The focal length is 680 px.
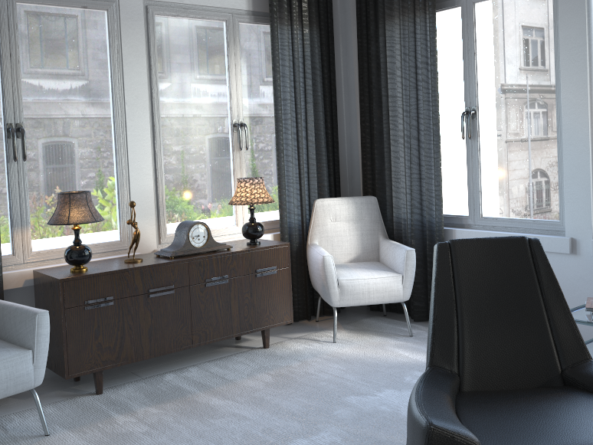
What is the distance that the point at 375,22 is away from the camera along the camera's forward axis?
15.0ft

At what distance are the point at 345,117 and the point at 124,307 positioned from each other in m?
2.32

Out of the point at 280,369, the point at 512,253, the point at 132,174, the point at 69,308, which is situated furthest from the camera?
the point at 132,174

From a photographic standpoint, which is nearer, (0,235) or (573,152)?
(0,235)

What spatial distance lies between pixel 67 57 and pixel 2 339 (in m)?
1.56

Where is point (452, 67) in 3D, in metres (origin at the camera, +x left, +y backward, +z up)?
(-1.00, -4.32, 0.99)

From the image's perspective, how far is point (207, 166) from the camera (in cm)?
426

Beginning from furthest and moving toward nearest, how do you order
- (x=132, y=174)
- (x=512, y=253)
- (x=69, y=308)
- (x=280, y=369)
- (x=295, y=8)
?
(x=295, y=8), (x=132, y=174), (x=280, y=369), (x=69, y=308), (x=512, y=253)

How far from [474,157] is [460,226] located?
462mm

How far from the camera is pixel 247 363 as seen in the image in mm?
3788

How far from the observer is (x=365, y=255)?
4.60 metres

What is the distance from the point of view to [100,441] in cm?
283

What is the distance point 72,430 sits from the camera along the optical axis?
116 inches

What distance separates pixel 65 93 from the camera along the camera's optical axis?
3.65 m

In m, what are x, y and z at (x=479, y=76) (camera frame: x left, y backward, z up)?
(-1.13, -4.18, 0.90)

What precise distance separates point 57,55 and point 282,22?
1.49 meters

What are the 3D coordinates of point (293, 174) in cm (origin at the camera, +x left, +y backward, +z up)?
(2, -453, 32)

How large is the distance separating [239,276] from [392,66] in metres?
1.79

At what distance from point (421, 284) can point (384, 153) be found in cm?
92

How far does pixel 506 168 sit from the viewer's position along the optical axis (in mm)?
4115

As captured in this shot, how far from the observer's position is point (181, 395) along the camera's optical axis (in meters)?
3.33

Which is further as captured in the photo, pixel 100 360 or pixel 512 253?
pixel 100 360
